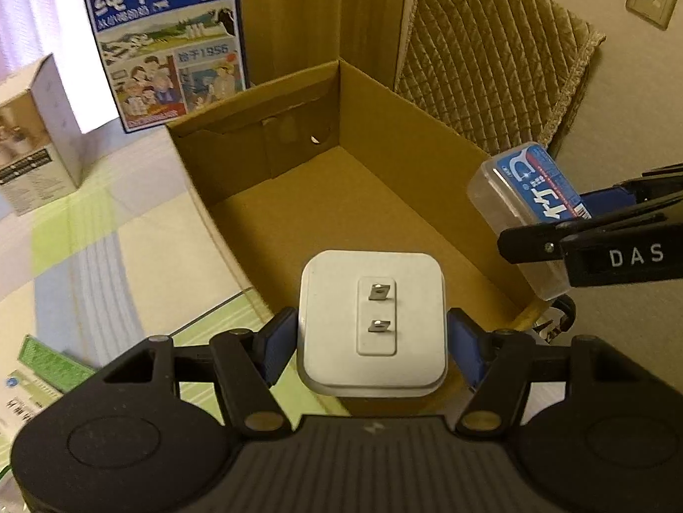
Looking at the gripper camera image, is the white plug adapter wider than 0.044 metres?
yep
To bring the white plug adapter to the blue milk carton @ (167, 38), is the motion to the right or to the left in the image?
left
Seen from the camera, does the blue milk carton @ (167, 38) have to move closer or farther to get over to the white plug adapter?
closer
